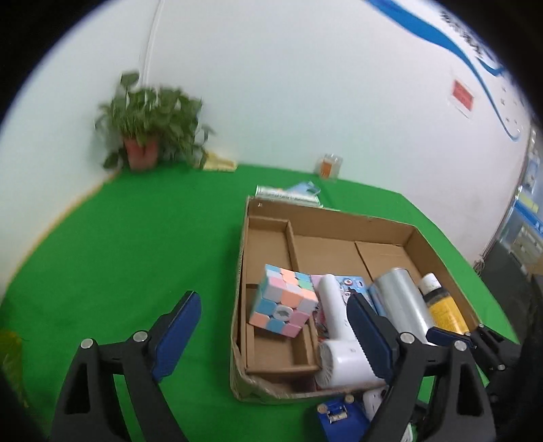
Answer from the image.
Prompt: Report the depth value at the cardboard box near (342, 222). I need it in millimeters.
Response: 488

Prompt: How far into the scene is the green cloth near (135, 255), counting from the camera? I need it in millimeters.
Response: 357

Prompt: Give me the range from the camera to the point at (154, 278). I need it in millimeters.
Response: 321

Prompt: I wonder if the point at (202, 231) is further away from the camera than the point at (325, 164).
Response: No.

Prompt: Of the point at (116, 132) and the point at (371, 240), which is a longer way from the camera?
Response: point at (116, 132)

Prompt: Depth check: is the point at (195, 77) in front of the point at (426, 254) from the camera's point of view?
Response: No.

